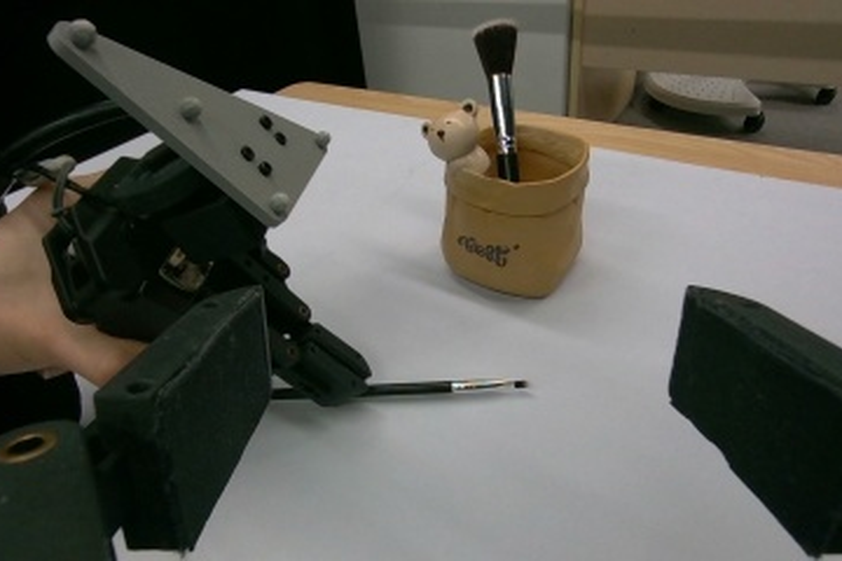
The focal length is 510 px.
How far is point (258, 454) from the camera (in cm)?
23.6
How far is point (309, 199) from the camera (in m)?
0.42
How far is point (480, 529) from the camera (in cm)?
19.8
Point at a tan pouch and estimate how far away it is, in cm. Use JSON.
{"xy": [513, 232], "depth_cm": 26.6}
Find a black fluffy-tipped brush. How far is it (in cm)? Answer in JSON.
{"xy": [497, 33], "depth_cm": 28.5}
